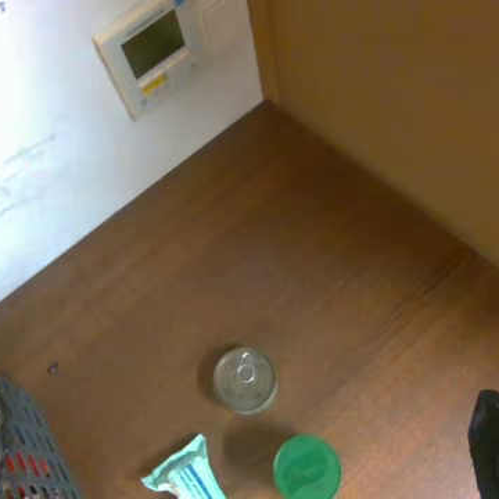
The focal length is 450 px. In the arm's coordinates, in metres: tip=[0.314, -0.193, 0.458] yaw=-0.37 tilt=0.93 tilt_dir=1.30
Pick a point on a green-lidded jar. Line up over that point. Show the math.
Green-lidded jar: pixel (307, 459)
Going straight down, the gripper lands at: (299, 472)
Offset right in the image ≈ 0.008 m
Offset up in the image ≈ 0.012 m
Image right, in the arm's axes = (cos(yaw), sin(yaw)) = (cos(-0.37), sin(-0.37)) = (0.932, -0.362)
Image up, in the arm's axes = (-sin(yaw), cos(yaw)) = (0.362, 0.932)
Move = offset right × image right + offset up × image up = 0.008 × (0.932, -0.362) + 0.012 × (0.362, 0.932) = (0.012, 0.008) m
New position = tip + move = (0.314, -0.193) + (0.012, 0.008) = (0.326, -0.185) m
Distance to move = √(0.012² + 0.008²) = 0.014 m
Lined up before the move (within 0.02 m)? 0.014 < 0.02, so yes
